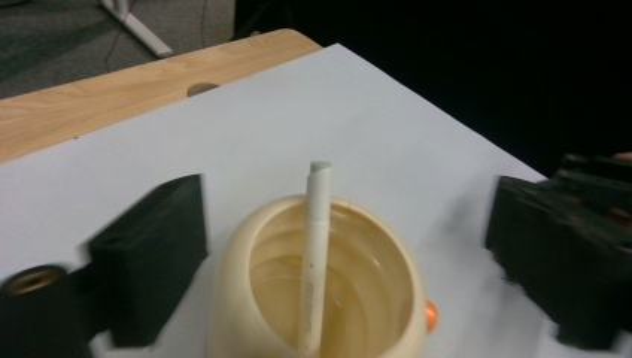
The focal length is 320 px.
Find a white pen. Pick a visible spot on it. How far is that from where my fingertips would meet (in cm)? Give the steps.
Where the fingertips would meet: at (345, 197), depth ≈ 11.2 cm
White pen: at (315, 252), depth ≈ 15.3 cm
Ahead = object depth - fingertip depth = 15.3 - 11.2 = 4.1 cm
Right of the fingertips ≈ -1.0 cm
Down from the fingertips ≈ 2.9 cm
Distance = √(ahead² + right² + down²) = √(4.1² + (-1.0)² + 2.9²) = 5.1 cm
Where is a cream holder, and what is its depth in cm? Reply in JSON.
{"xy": [370, 287], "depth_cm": 18.4}
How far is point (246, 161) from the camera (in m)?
0.307
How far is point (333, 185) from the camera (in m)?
0.318
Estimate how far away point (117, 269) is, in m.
0.063
